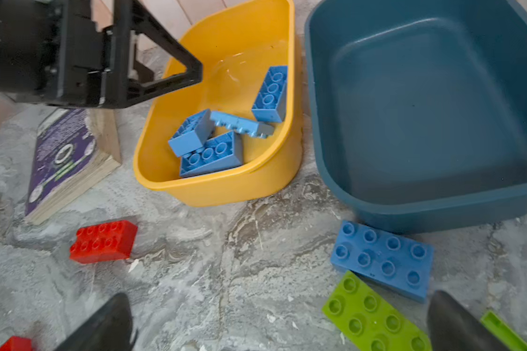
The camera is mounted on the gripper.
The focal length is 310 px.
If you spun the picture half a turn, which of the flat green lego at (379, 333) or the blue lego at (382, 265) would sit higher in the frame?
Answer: the flat green lego
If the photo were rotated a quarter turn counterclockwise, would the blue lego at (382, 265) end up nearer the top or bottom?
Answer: top
